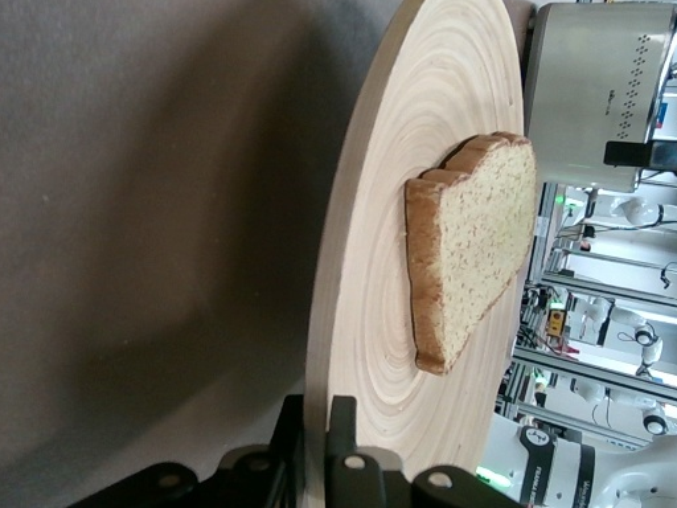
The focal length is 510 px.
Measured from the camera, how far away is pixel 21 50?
114 millimetres

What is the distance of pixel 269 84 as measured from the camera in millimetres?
195

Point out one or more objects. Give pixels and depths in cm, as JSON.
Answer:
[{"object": "plate", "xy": [413, 127], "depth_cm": 19.7}]

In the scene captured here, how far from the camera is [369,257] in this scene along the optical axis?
183 millimetres

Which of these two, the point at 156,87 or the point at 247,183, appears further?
the point at 247,183

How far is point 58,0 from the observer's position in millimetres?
119

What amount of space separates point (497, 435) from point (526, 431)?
0.163ft

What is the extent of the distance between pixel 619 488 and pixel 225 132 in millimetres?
856

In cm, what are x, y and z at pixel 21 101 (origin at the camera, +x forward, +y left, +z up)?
(11.6, 7.2, 3.5)

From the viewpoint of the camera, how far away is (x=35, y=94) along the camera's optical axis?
0.118m

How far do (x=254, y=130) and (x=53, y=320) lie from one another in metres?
0.097

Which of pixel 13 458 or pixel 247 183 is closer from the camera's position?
pixel 13 458

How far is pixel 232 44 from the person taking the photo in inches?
6.84

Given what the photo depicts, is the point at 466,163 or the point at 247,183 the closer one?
the point at 247,183

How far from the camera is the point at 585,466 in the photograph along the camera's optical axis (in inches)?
31.39

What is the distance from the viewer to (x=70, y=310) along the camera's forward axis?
0.453 ft

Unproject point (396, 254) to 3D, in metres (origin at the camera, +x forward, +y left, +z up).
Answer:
(0.206, -0.023, 0.000)

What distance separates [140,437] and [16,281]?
0.239 feet
